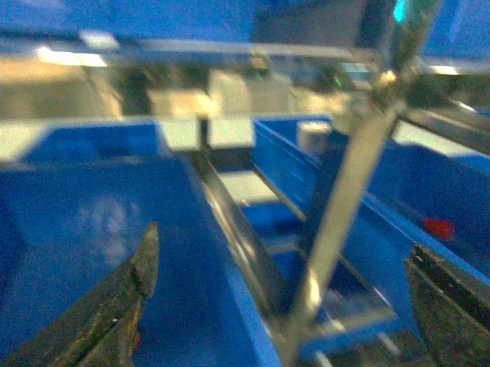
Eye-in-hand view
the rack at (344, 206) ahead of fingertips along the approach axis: 18.6 centimeters
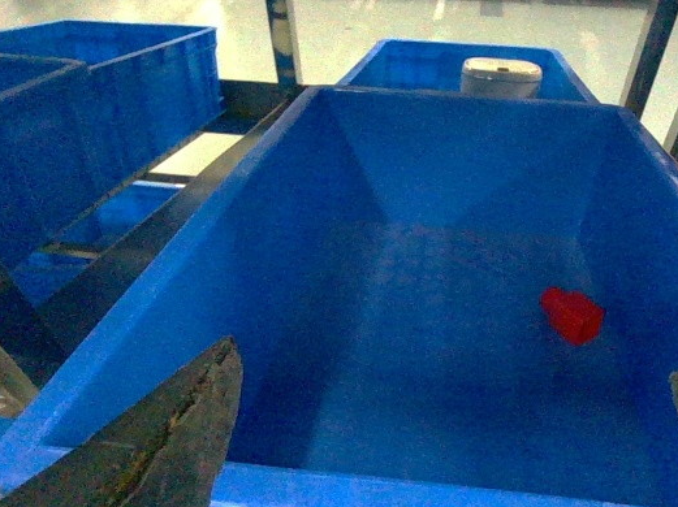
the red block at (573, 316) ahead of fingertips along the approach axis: 30.9 centimeters
